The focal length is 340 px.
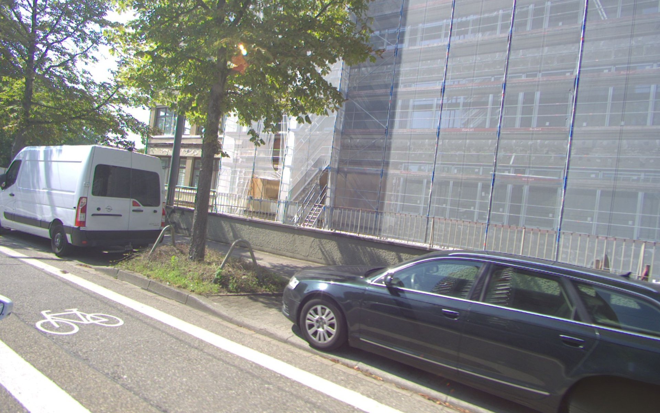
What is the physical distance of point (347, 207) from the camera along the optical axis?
59.1ft

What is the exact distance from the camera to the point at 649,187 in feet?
39.7

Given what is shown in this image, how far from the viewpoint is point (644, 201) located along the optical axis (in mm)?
13263

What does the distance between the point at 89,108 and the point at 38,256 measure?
691 centimetres

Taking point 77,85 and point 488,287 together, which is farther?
point 77,85

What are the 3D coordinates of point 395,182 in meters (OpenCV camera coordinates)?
(3.50, -1.73, 18.53)

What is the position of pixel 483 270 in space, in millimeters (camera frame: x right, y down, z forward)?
(1558, 543, 3482)

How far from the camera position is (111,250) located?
29.8 feet

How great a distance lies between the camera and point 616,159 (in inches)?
544

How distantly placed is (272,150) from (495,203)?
14.5m

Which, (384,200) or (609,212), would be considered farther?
(384,200)

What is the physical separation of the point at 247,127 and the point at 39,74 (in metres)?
6.76

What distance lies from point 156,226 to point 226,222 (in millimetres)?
3358

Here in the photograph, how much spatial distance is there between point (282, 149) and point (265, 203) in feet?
12.1

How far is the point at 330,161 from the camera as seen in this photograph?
58.1ft

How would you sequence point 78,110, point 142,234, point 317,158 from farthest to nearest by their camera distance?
1. point 317,158
2. point 78,110
3. point 142,234

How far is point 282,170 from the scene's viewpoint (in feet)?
62.9

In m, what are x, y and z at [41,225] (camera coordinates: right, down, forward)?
(-6.72, 0.22, 7.87)

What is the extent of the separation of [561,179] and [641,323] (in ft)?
46.1

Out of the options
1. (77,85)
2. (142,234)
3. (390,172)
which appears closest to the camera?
(142,234)

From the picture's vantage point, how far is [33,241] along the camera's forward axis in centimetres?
917

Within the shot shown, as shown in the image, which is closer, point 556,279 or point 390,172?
point 556,279

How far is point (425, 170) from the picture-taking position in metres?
16.1
